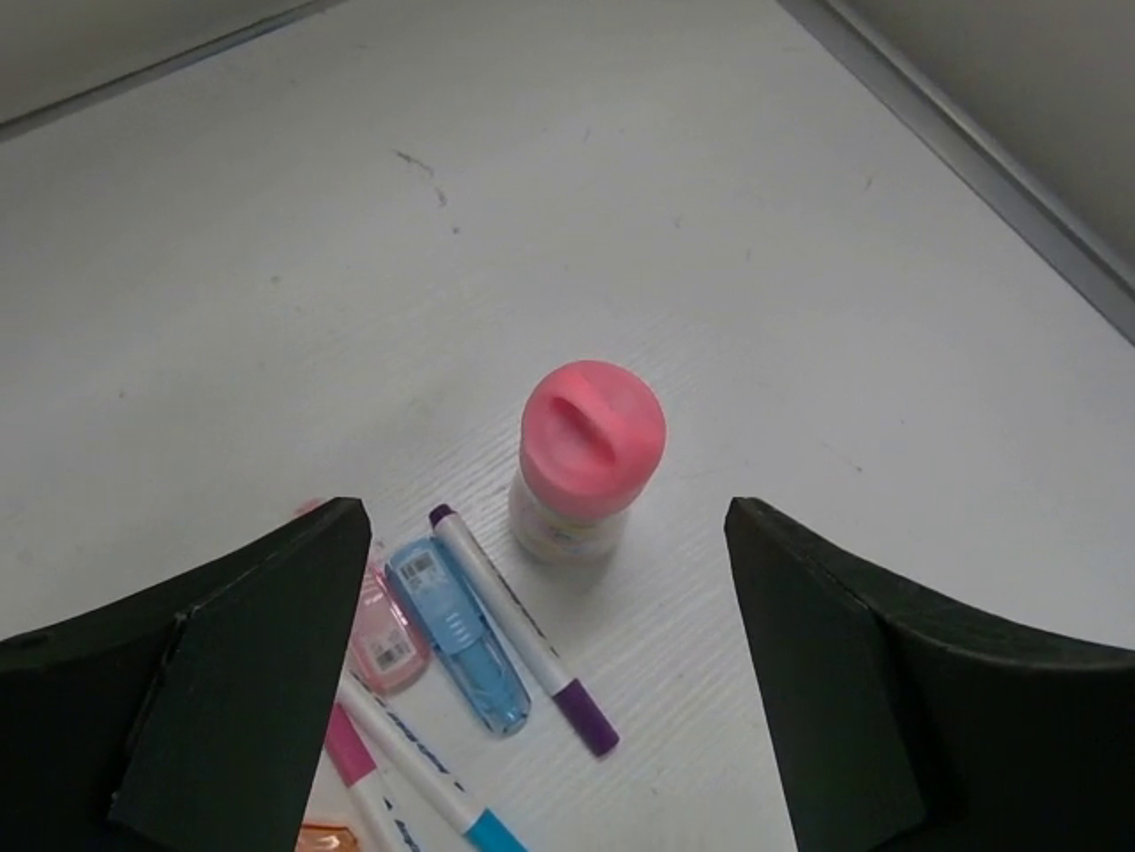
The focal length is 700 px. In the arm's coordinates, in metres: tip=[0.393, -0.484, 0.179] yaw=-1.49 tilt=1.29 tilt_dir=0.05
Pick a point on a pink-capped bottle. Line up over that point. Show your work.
Pink-capped bottle: at (593, 425)
Spot straight below the gripper: (526, 613)
Error right in the picture ≈ 0.014 m
Error up in the picture ≈ 0.033 m
Picture right, in the arm's axes = (cos(yaw), sin(yaw)) = (cos(-1.49), sin(-1.49)) = (0.081, -0.997)
Picture up, in the arm's axes = (-sin(yaw), cos(yaw)) = (0.997, 0.081)
Move = error right * picture right + error up * picture up = 0.014 * (0.081, -0.997) + 0.033 * (0.997, 0.081) = (0.034, -0.011) m
New position = tip + move = (0.393, -0.484) + (0.034, -0.011) = (0.427, -0.495) m
Distance to move = sqrt(0.034^2 + (-0.011)^2) = 0.036 m
Lined up to begin with (within 0.02 m)? 0.036 >= 0.02, so no
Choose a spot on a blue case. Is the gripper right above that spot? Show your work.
Blue case: at (435, 595)
Spot straight below the gripper: (526, 613)
Error right in the picture ≈ -0.037 m
Error up in the picture ≈ 0.006 m
Picture right, in the arm's axes = (cos(yaw), sin(yaw)) = (cos(-1.49), sin(-1.49)) = (0.081, -0.997)
Picture up, in the arm's axes = (-sin(yaw), cos(yaw)) = (0.997, 0.081)
Move = error right * picture right + error up * picture up = -0.037 * (0.081, -0.997) + 0.006 * (0.997, 0.081) = (0.003, 0.037) m
New position = tip + move = (0.393, -0.484) + (0.003, 0.037) = (0.396, -0.447) m
Distance to move = sqrt(0.003^2 + 0.037^2) = 0.037 m
Lined up (within 0.02 m)? 0.037 >= 0.02, so no
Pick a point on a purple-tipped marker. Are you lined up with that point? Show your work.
Purple-tipped marker: at (483, 575)
Spot straight below the gripper: (526, 613)
Error right in the picture ≈ -0.018 m
Error up in the picture ≈ 0.014 m
Picture right, in the arm's axes = (cos(yaw), sin(yaw)) = (cos(-1.49), sin(-1.49)) = (0.081, -0.997)
Picture up, in the arm's axes = (-sin(yaw), cos(yaw)) = (0.997, 0.081)
Move = error right * picture right + error up * picture up = -0.018 * (0.081, -0.997) + 0.014 * (0.997, 0.081) = (0.013, 0.019) m
New position = tip + move = (0.393, -0.484) + (0.013, 0.019) = (0.406, -0.465) m
Distance to move = sqrt(0.013^2 + 0.019^2) = 0.023 m
Lined up (within 0.02 m)? 0.023 >= 0.02, so no
